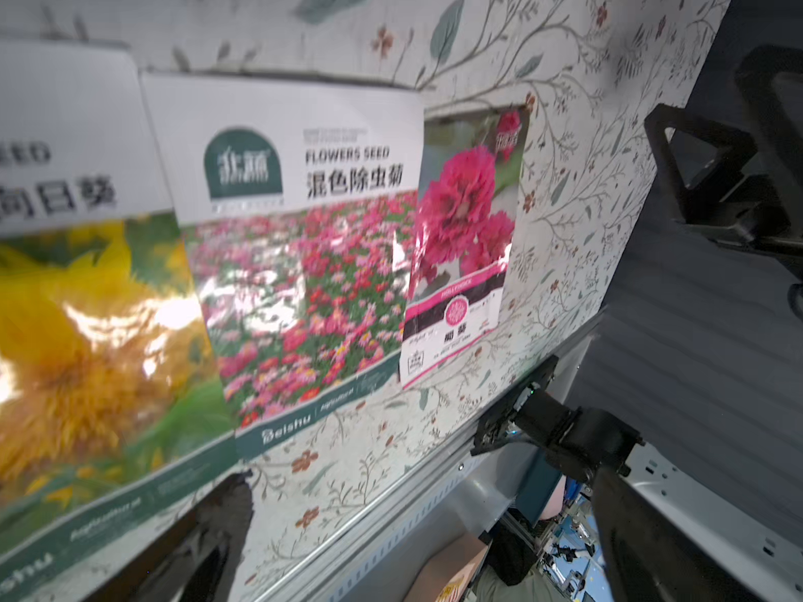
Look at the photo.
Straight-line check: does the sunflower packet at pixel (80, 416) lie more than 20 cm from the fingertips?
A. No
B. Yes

A. No

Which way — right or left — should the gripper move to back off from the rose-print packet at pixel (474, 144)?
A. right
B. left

B. left

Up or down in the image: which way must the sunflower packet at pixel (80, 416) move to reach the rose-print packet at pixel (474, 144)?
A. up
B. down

A. up

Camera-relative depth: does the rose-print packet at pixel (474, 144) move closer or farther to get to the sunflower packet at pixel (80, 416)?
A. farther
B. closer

B. closer

